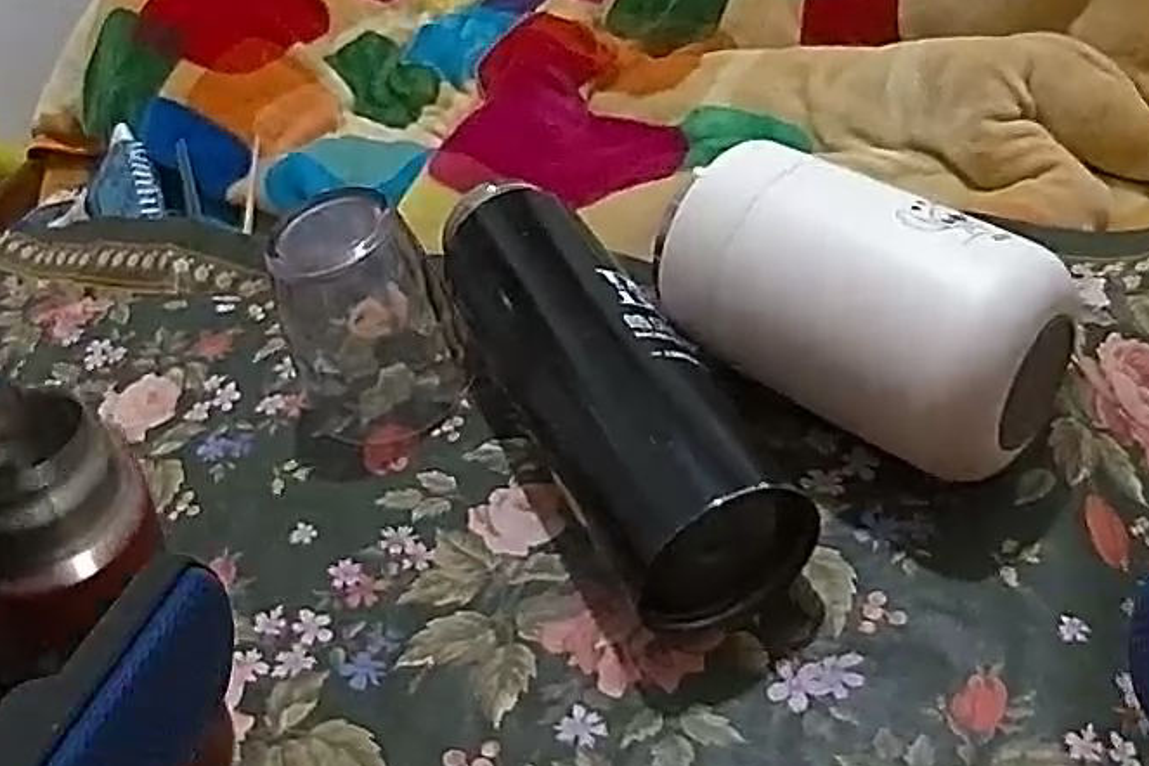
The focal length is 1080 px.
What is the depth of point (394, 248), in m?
0.386
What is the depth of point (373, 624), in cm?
34.2
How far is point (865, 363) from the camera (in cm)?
32.6
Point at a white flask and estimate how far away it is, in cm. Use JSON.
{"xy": [891, 311], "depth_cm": 32.1}
